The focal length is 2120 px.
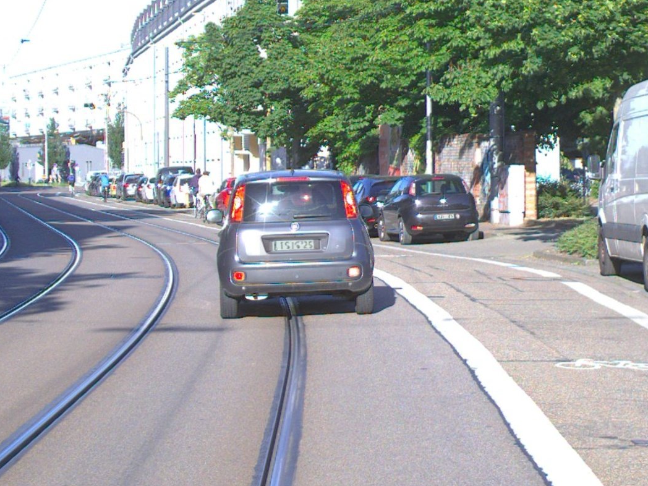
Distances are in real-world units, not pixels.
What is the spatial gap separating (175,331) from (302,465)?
941 centimetres

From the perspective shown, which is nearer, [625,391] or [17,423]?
[17,423]

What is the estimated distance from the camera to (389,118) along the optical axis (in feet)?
230

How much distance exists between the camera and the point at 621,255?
2923 cm

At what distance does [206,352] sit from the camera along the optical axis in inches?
706

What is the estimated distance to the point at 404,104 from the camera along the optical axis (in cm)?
6202

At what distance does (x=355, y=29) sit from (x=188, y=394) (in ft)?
185

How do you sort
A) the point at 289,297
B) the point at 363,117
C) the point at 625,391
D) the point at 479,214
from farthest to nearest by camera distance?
the point at 363,117 → the point at 479,214 → the point at 289,297 → the point at 625,391

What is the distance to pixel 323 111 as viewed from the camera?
76.2 m

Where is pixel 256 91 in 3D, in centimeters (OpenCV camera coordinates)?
(-232, -514, 7254)

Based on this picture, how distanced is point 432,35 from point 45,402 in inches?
1616

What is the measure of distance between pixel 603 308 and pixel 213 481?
488 inches

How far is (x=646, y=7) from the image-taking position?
3186 centimetres

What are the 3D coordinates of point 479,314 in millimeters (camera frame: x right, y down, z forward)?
(1569, 716, 21379)

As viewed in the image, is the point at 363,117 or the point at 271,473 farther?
the point at 363,117

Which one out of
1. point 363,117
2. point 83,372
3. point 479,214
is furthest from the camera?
point 363,117

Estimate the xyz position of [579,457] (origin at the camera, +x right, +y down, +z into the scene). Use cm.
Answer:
(135, 113, 1120)

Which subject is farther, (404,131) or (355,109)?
(355,109)

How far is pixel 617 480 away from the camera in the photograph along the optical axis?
10.4m

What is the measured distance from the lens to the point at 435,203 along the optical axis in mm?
44705

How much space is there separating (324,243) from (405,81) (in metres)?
39.8

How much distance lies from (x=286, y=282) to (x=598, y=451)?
969 centimetres

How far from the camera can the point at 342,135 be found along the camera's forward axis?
248ft
